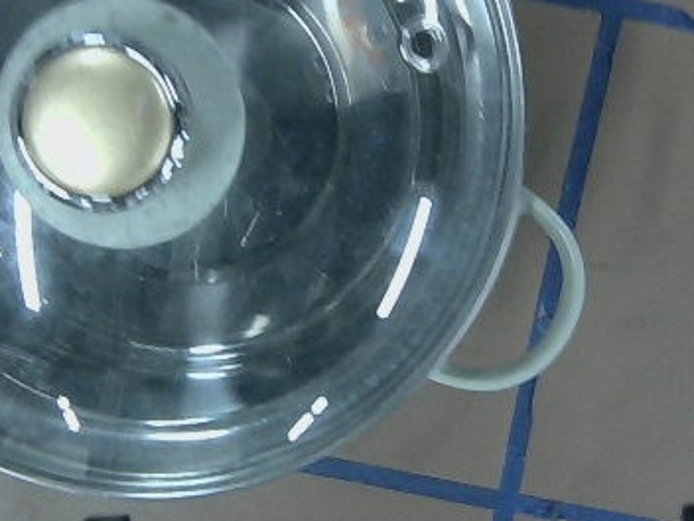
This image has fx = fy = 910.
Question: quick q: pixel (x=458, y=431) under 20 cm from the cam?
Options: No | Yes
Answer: No

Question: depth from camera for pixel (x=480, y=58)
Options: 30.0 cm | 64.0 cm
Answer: 30.0 cm

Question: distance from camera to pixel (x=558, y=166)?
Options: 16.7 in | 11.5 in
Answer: 16.7 in

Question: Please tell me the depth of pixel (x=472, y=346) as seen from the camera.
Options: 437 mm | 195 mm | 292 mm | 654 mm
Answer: 437 mm

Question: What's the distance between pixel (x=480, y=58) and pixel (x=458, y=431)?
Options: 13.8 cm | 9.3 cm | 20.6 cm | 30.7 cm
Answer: 20.6 cm

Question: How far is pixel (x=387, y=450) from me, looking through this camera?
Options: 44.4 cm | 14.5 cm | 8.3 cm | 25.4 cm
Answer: 44.4 cm

